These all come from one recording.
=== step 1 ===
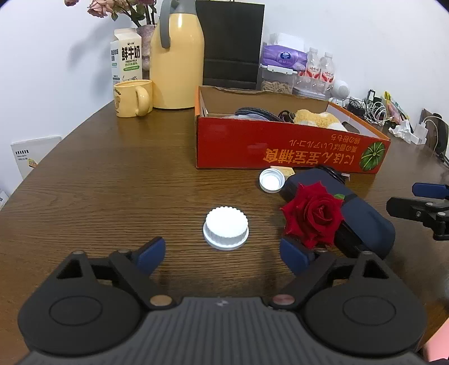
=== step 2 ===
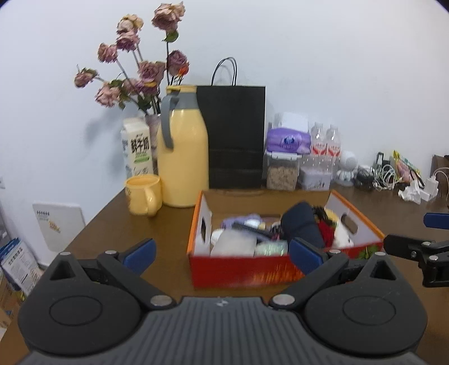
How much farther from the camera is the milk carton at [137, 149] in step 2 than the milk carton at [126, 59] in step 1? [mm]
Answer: 124 mm
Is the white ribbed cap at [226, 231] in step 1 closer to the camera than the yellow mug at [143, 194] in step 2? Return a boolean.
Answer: True
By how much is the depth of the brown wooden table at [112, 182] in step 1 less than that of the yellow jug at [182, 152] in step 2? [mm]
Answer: 259 mm
